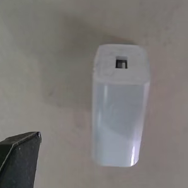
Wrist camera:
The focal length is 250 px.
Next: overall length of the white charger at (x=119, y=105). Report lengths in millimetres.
Approximately 57 mm.
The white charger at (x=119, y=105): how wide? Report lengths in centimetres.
My estimate is 2.2 cm.
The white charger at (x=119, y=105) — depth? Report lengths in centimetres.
The camera is 9.7 cm from the white charger at (x=119, y=105).
